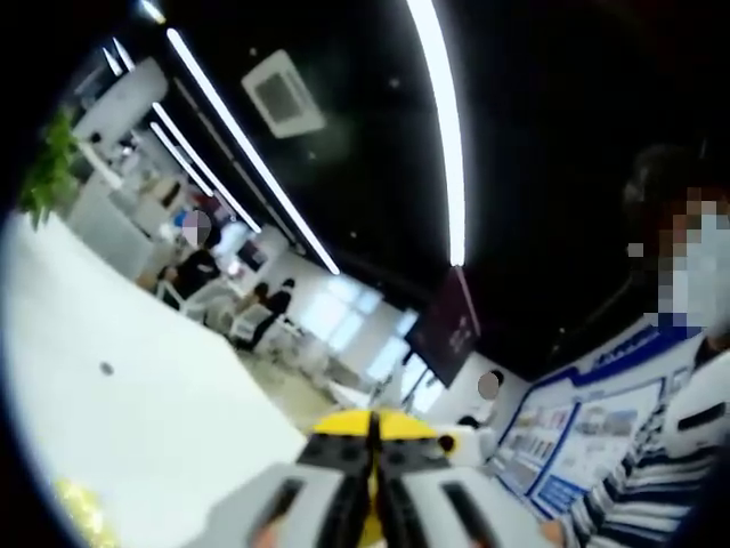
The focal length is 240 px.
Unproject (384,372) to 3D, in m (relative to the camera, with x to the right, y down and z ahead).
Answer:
(0.194, 1.407, 4.367)

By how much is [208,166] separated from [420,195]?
492.0 cm

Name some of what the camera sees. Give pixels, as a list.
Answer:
- white table (137, 388)

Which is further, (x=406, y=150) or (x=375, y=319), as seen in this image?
(x=375, y=319)

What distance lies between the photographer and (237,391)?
0.701 m

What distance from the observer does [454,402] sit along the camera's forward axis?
12.540 feet

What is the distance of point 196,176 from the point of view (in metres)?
3.746

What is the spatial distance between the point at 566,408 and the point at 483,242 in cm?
214.7

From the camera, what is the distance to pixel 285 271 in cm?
587.8

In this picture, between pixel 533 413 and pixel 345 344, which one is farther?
pixel 345 344

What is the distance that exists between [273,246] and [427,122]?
5116 millimetres

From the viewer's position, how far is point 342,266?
5630 millimetres

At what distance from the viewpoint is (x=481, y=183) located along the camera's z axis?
70.91 inches

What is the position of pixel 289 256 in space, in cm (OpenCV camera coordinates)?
(-231.6, -113.1, 612.3)

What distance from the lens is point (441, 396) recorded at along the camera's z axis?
391.9cm

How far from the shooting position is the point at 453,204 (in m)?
1.746

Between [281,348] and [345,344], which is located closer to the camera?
[281,348]

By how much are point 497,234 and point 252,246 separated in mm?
3255
